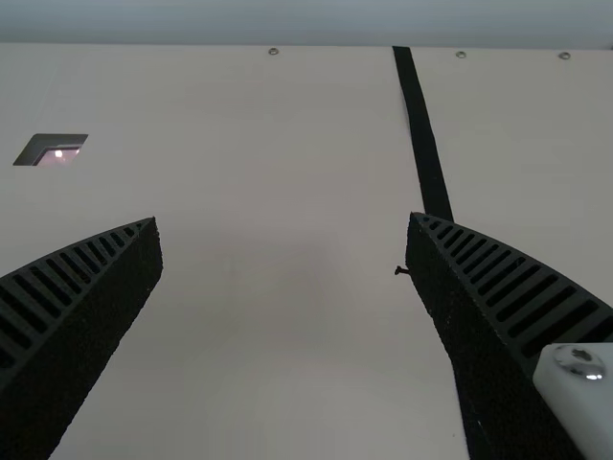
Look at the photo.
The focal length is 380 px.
1. Compute the depth of the black strip at <421, 134> in camera coordinates. No need to be exact. Write numbers in words.
four hundred seven millimetres
2. What's the camera depth reading for the spot at pixel <191, 157>? No need to be exact. Write numbers in words.
three hundred ninety-two millimetres
3. which is nearer, the spot at pixel <83, 288> or the spot at pixel <165, 345>
the spot at pixel <83, 288>
4. Need to know if the spot at pixel <481, 36> is further from the camera than the spot at pixel <340, 415>. Yes or no?
yes
5. What distance is the spot at pixel <366, 94> from the camera at? No need to be exact. Write numbers in words.
four hundred fifty-five millimetres
6. depth from camera for the spot at pixel <428, 235>
No need to be exact. Write numbers in words.
one hundred four millimetres
7. I'd like to know the distance between the black strip at <421, 134> and the spot at pixel <191, 157>. No need to be exact. Write numbers in words.
two hundred forty-seven millimetres
